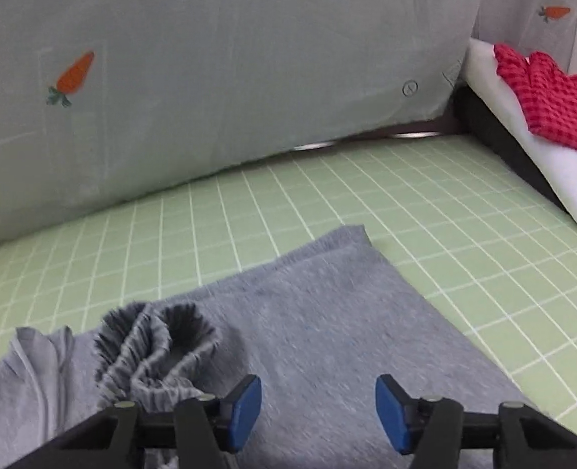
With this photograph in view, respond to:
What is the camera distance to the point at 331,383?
0.678 feet

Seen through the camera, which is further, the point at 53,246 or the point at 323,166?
the point at 323,166

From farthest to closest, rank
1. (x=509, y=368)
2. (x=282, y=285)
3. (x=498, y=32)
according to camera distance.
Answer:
(x=498, y=32) → (x=282, y=285) → (x=509, y=368)

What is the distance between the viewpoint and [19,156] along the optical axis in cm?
34.2

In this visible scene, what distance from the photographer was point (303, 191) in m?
0.445

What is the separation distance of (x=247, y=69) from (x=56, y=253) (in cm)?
31.1

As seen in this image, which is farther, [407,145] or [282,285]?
[407,145]

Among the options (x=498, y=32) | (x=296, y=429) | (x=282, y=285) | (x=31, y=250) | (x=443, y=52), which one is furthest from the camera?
(x=498, y=32)

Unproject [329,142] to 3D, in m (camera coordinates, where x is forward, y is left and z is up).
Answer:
(0.574, -0.062, 0.146)

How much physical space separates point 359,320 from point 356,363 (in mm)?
36

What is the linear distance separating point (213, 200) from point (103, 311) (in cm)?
19.4

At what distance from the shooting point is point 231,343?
233mm

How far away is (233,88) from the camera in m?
0.411

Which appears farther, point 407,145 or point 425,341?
point 407,145

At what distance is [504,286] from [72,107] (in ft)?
1.523

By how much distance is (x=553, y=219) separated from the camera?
0.365 m

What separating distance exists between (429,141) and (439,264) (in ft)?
1.124

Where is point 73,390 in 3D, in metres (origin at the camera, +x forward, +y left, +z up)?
(0.217, 0.159, -0.105)

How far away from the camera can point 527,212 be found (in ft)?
1.244

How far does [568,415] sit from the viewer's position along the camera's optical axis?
16.9 cm

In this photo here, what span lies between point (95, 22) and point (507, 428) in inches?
16.62

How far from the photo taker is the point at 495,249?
1.062ft

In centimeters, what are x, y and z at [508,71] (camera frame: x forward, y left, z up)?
(41.1, -29.3, 24.0)
